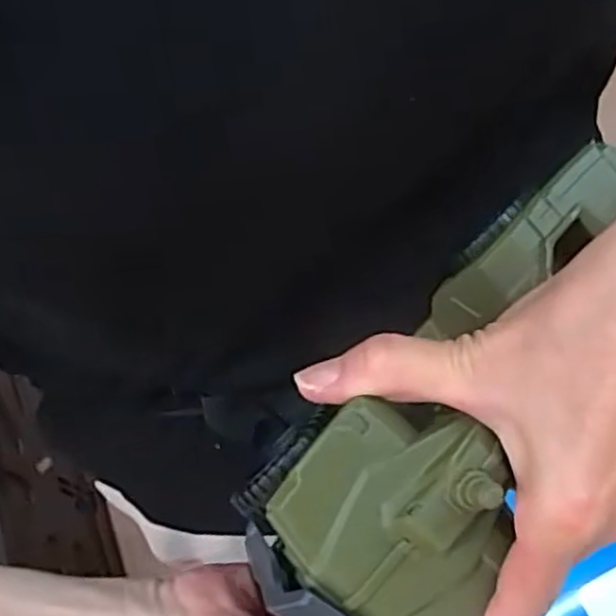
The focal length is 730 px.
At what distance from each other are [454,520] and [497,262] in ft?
0.279

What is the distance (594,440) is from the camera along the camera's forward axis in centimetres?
18.1

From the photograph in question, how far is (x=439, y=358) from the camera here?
21.1 cm

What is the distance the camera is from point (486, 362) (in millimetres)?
204

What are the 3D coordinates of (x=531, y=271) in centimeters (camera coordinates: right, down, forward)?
(7.4, -1.2, 23.2)

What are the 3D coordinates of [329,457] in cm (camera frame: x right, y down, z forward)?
(0.7, 4.4, 21.2)

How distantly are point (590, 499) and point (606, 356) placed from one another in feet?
0.127

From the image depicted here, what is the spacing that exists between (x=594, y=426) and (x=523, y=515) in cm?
3.3

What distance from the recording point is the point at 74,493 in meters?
1.156

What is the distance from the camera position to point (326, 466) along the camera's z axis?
212 mm

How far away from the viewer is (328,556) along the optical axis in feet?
0.692

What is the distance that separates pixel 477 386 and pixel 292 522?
6.6 cm

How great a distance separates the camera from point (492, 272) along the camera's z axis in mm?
235

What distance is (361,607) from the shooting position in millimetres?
212

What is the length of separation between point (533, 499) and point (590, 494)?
0.016 m

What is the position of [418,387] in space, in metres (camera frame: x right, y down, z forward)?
(0.033, 0.024, 0.212)

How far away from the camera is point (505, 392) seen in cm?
19.9
